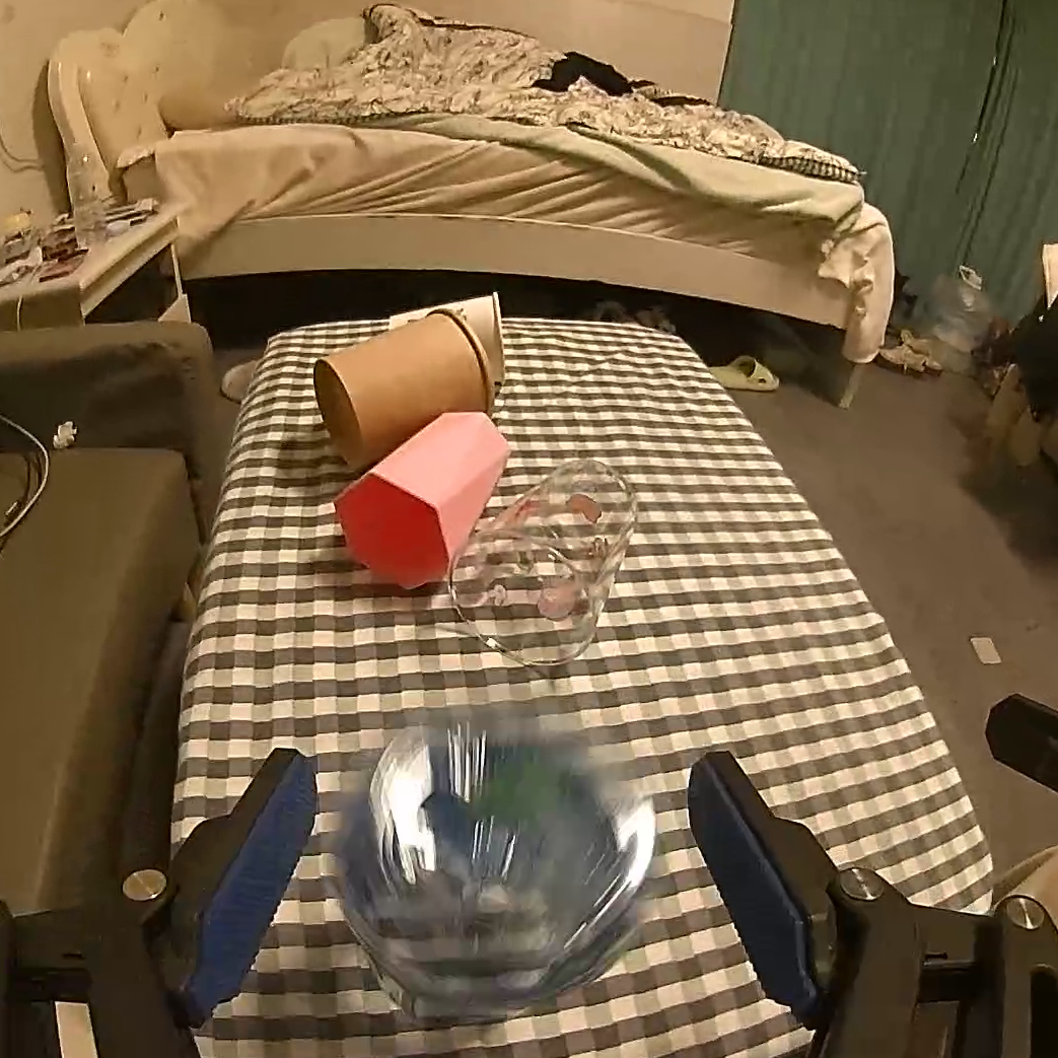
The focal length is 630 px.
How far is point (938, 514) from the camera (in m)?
1.321
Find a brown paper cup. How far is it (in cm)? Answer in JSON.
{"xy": [403, 391], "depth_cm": 34.3}
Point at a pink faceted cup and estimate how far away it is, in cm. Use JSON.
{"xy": [423, 502], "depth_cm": 28.4}
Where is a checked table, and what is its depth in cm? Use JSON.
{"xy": [727, 553], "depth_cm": 36.9}
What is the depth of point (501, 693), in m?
0.291
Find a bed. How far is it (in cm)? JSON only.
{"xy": [524, 178], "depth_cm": 115.6}
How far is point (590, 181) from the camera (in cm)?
116.3
